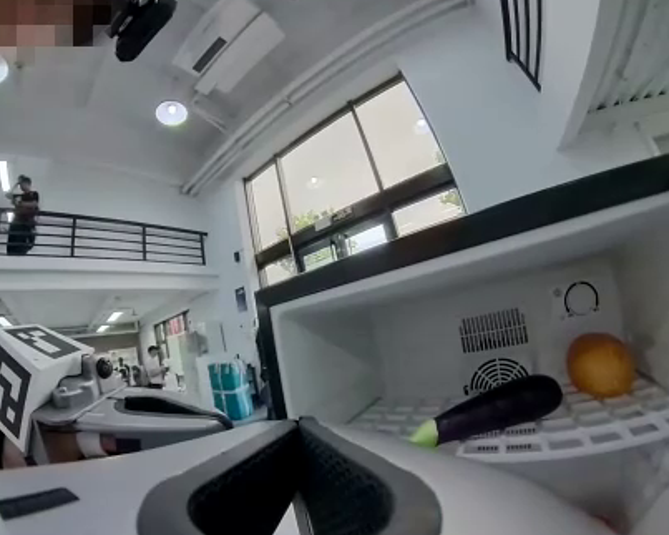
the fridge located at (434, 323) camera depth = 0.4 metres
distance camera to the spot at (493, 379) = 0.3 metres
sensor-to-spot at (256, 248) distance = 4.6 metres
larger camera distance the spot at (467, 186) or the spot at (125, 203) = the spot at (125, 203)
camera range to the spot at (160, 107) = 3.1 metres
distance from camera to the spot at (309, 228) = 4.0 metres
